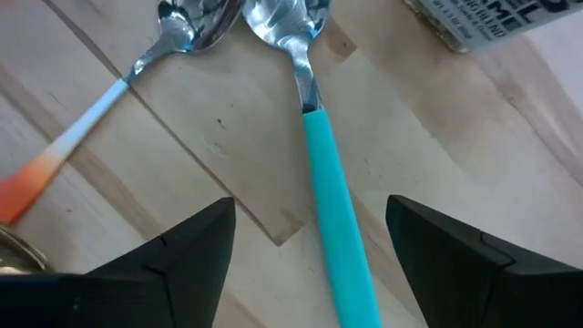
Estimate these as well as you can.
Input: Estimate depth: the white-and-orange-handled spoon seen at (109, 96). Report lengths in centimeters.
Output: about 13.0 centimeters
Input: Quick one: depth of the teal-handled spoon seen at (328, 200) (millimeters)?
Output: about 128 millimeters
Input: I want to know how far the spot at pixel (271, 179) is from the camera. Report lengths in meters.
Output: about 0.137 meters
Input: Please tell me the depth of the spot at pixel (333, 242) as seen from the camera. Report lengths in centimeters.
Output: about 13.0 centimeters
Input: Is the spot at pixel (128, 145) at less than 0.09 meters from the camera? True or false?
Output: false
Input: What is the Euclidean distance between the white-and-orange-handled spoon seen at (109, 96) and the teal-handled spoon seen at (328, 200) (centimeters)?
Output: about 10.6 centimeters
